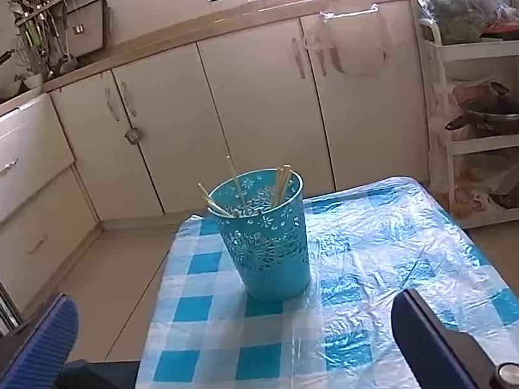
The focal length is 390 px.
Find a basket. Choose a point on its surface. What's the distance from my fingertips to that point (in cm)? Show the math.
Where the fingertips would meet: at (237, 295), depth ≈ 12.9 cm
Basket: at (268, 245), depth ≈ 48.6 cm
Ahead = object depth − fingertip depth = 48.6 − 12.9 = 35.7 cm
Right of the fingertips ≈ 4.2 cm
Down from the fingertips ≈ 3.5 cm
Total distance = √(ahead² + right² + down²) = √(35.7² + 4.2² + 3.5²) = 36.1 cm
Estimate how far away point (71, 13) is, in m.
1.77
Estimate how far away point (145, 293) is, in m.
1.34
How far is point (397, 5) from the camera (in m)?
1.06
